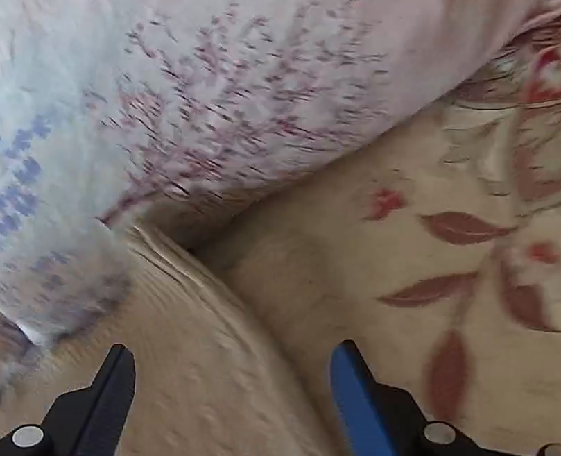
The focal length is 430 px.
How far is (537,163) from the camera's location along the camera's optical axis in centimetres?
15.5

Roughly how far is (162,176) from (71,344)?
157mm

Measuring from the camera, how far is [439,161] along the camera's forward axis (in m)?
0.182

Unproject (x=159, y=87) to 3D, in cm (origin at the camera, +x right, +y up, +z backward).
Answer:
(-4.5, 5.4, -15.2)

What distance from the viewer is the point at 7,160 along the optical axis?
6.57 inches

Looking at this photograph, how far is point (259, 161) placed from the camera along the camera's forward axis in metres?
0.177

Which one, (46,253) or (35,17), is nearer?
(35,17)

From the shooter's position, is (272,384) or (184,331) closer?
(272,384)

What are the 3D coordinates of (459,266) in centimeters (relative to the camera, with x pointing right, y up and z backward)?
(7.1, -1.5, -15.9)

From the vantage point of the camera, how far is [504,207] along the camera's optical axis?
15.7cm

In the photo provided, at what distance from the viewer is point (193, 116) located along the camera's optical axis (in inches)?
6.29

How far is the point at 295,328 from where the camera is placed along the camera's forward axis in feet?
0.596

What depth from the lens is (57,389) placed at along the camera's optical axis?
261mm

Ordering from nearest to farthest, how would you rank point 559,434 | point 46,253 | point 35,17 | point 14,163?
point 559,434, point 35,17, point 14,163, point 46,253

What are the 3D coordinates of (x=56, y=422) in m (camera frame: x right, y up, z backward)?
(-0.046, -0.041, -0.074)

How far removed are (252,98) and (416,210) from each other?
0.275 feet

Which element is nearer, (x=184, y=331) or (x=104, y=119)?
(x=104, y=119)

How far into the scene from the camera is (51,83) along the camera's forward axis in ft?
0.485

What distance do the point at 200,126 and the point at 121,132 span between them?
0.108ft

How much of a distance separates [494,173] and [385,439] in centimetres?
13.1

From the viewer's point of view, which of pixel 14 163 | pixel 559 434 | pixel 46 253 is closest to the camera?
pixel 559 434

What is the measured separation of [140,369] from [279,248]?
0.340 ft

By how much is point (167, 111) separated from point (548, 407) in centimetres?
17.8
